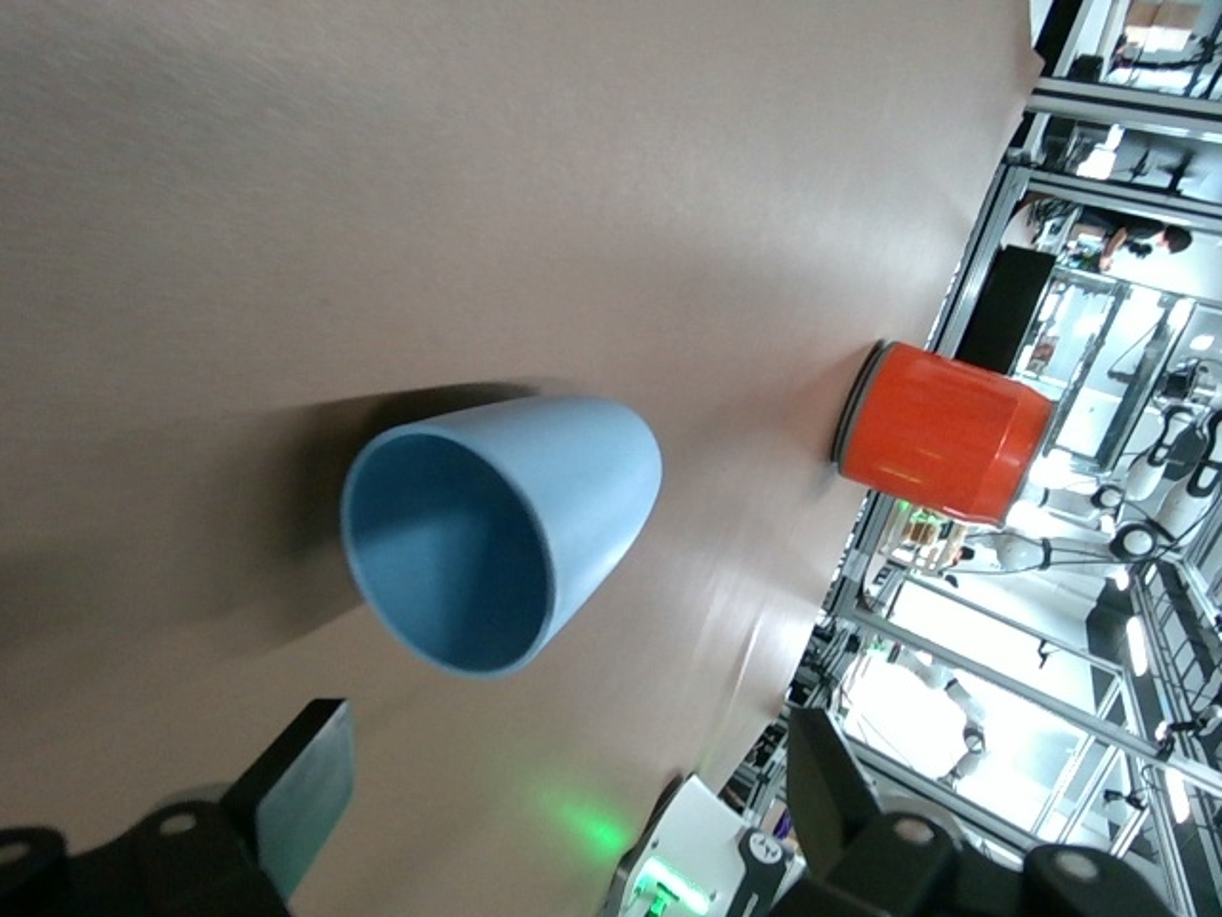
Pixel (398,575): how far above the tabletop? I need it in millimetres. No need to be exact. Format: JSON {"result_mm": 21}
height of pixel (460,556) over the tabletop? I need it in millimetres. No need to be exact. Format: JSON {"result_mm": 22}
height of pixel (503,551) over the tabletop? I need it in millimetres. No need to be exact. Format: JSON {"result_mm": 27}
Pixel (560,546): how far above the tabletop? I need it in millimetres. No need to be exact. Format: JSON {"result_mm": 72}
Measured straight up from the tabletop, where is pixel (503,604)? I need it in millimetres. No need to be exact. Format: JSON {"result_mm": 45}
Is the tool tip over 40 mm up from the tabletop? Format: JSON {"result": true}
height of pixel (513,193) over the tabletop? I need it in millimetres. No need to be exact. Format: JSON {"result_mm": 0}
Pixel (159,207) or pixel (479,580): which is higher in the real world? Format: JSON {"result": "pixel (479,580)"}
